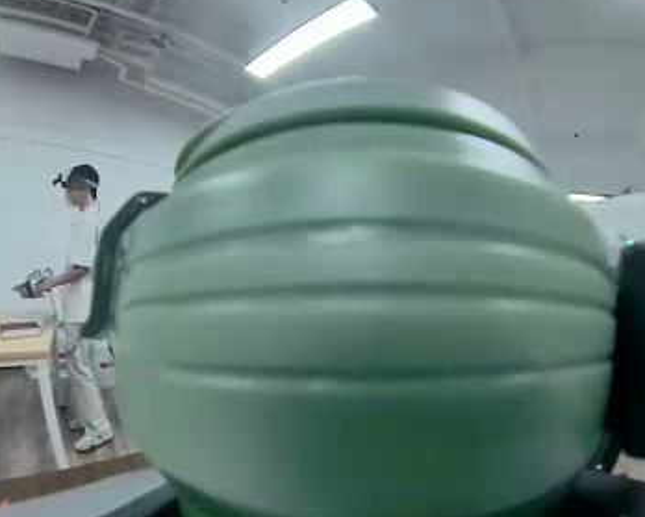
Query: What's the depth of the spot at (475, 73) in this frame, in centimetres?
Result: 264.6 cm
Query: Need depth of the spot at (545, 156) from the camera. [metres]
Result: 3.174 m
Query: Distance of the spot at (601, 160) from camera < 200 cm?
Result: no
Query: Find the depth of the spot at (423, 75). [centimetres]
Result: 294.0 cm
